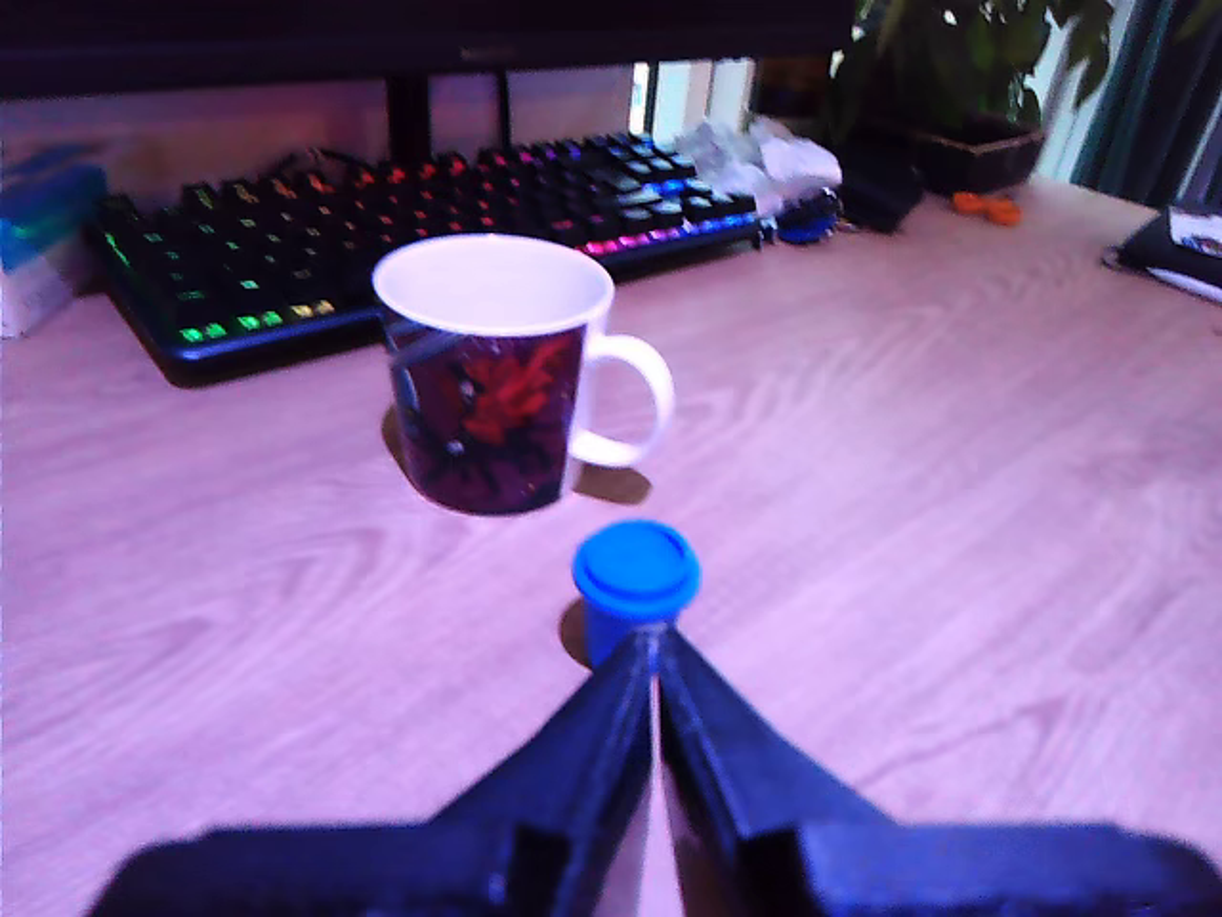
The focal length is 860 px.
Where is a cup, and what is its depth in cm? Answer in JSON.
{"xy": [501, 381], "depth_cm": 28.1}
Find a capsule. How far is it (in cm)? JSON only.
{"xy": [638, 575], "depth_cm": 24.1}
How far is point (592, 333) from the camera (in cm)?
29.1
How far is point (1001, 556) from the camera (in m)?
0.325
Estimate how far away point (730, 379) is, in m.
0.422
